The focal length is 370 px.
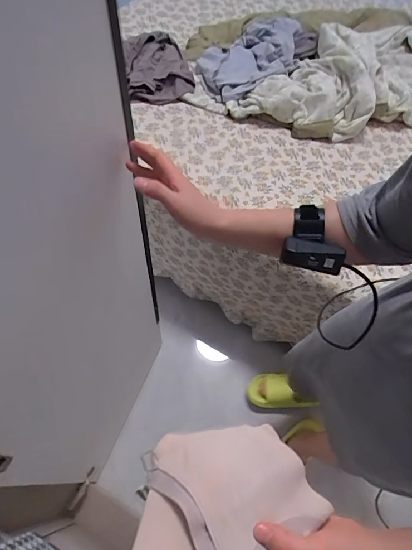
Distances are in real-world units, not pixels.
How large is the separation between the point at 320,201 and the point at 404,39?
809 mm

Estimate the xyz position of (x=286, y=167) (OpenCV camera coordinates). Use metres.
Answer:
(0.235, -0.315, 1.073)

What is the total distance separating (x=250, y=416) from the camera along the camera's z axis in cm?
122.5

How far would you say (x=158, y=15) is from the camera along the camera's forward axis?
4.631 ft

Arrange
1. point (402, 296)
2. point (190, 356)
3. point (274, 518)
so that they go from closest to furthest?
point (274, 518) < point (402, 296) < point (190, 356)

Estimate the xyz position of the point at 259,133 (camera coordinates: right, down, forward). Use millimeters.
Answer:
(165, -440, 1142)

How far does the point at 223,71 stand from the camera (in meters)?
1.164

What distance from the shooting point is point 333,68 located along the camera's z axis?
112.5cm

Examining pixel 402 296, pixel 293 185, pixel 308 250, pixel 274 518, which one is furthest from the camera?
pixel 293 185

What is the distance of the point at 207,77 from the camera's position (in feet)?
3.862

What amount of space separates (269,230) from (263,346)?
105.8 cm

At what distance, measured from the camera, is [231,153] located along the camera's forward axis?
1.097m

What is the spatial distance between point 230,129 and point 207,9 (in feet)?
2.116

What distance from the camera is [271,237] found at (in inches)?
18.11

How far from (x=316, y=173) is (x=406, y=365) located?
663mm

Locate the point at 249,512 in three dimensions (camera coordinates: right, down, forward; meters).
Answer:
(0.038, 0.206, 0.318)

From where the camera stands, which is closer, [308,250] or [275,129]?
[308,250]

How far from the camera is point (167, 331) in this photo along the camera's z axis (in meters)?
1.341

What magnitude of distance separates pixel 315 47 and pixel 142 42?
1.930ft

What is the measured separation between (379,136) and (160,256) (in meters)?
0.799

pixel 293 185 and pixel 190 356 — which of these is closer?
pixel 293 185

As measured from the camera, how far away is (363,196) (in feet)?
1.441

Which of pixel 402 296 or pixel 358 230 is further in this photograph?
pixel 402 296
